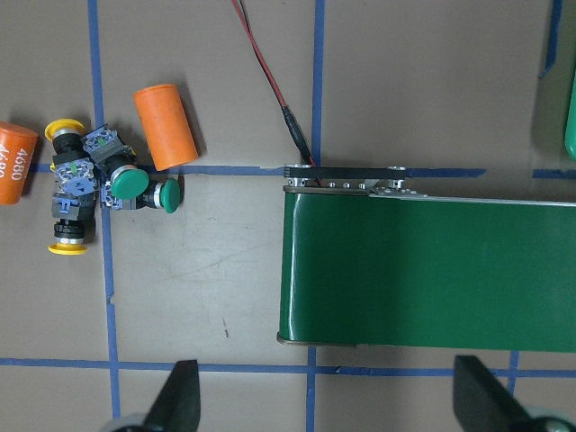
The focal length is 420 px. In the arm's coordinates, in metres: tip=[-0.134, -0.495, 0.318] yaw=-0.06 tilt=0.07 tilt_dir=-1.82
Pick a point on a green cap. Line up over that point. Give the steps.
Green cap: at (171, 189)
Going straight down, the gripper lands at: (306, 234)
Gap right in the image ≈ -0.146 m
Gap up in the image ≈ 0.037 m
Image right, in the arm's axes = (cos(yaw), sin(yaw)) = (cos(-0.06), sin(-0.06)) = (0.998, -0.060)
Image up, in the arm's axes = (-sin(yaw), cos(yaw)) = (0.060, 0.998)
Move = gap right × image right + gap up × image up = -0.146 × (0.998, -0.060) + 0.037 × (0.060, 0.998) = (-0.143, 0.046) m
Goal = tip + move = (-0.134, -0.495) + (-0.143, 0.046) = (-0.277, -0.449) m
Distance to move = √((-0.143)² + 0.046²) = 0.150 m
Lined up before moving (within 0.02 m)? 0.150 ≥ 0.02, so no
